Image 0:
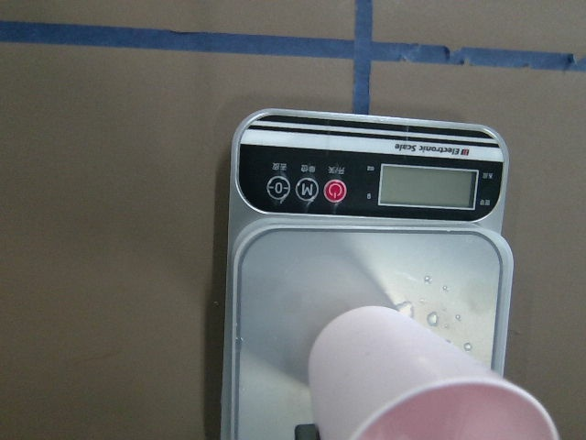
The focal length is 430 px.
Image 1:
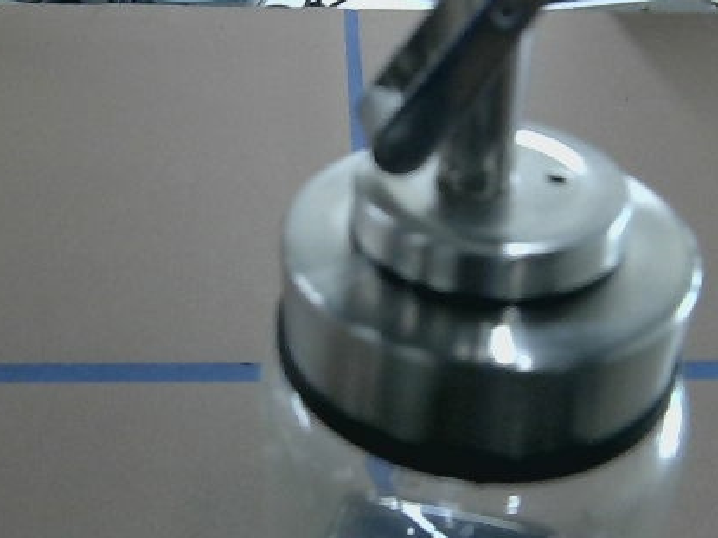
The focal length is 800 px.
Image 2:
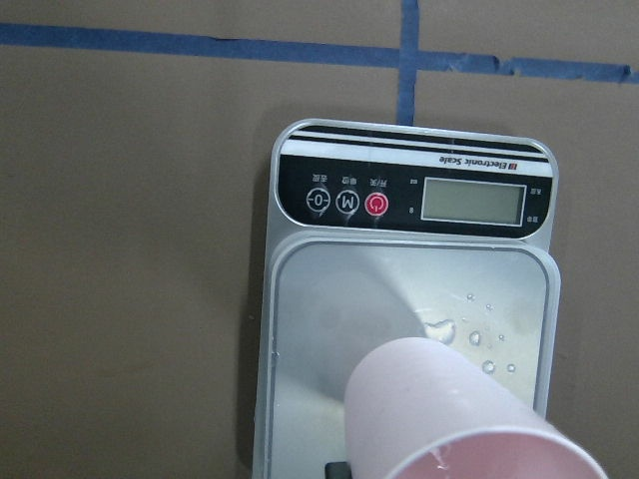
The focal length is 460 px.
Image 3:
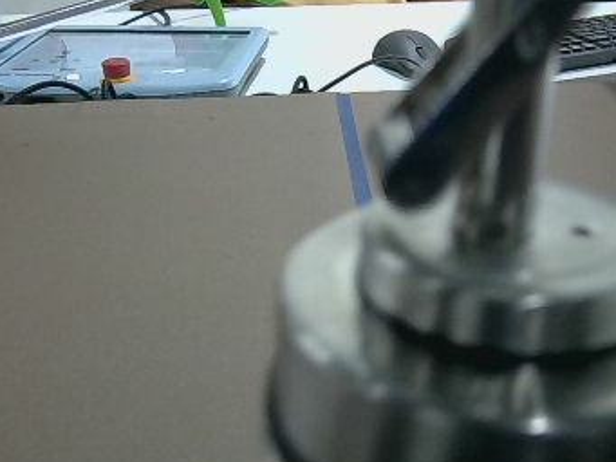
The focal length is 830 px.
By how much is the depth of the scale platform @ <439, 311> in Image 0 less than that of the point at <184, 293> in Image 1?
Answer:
12.7 cm
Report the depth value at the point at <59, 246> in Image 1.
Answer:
roughly 36.8 cm
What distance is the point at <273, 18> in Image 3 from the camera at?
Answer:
roughly 120.3 cm
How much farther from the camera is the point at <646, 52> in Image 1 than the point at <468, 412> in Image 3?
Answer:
35.5 cm
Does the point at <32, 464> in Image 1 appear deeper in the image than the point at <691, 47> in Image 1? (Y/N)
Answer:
N
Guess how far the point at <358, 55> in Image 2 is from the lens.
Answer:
roughly 23.9 cm
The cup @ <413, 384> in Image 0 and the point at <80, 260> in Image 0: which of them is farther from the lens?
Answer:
the point at <80, 260> in Image 0
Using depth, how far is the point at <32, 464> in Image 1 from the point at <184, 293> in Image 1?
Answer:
roughly 10.0 cm
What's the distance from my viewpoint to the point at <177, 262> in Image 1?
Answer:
roughly 36.3 cm
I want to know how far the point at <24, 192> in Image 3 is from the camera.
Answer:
roughly 50.2 cm
